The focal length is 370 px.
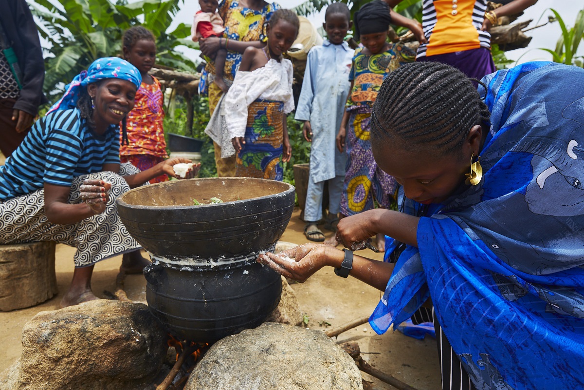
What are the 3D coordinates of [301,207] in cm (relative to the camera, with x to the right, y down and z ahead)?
(13, 17, 516)

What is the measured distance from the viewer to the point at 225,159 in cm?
410

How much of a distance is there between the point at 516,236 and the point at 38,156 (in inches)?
105

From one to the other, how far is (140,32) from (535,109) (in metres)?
3.66

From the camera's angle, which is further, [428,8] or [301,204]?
[301,204]

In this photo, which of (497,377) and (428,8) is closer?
(497,377)

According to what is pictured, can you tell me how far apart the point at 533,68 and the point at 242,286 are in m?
1.42

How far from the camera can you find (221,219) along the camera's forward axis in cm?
143

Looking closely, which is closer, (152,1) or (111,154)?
(111,154)

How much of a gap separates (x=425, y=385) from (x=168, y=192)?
1.66 metres

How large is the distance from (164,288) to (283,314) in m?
0.62

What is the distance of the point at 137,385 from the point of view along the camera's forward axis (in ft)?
5.61

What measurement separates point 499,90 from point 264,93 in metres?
2.48

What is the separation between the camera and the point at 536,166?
3.95ft

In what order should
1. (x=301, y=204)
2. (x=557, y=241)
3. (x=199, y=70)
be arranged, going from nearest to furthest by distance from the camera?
(x=557, y=241), (x=301, y=204), (x=199, y=70)

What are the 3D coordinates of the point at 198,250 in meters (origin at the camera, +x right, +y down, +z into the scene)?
(-0.38, 0.22, 1.49)

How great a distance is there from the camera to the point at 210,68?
13.1 feet

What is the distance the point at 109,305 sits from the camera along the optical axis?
1.77 meters

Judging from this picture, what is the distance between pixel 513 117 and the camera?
4.14 feet

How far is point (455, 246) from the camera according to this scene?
4.30 feet

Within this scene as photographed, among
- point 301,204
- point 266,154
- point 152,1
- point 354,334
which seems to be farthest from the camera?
point 152,1

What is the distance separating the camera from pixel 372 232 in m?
1.59

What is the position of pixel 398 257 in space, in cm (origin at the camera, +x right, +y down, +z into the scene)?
(50, 30, 176)
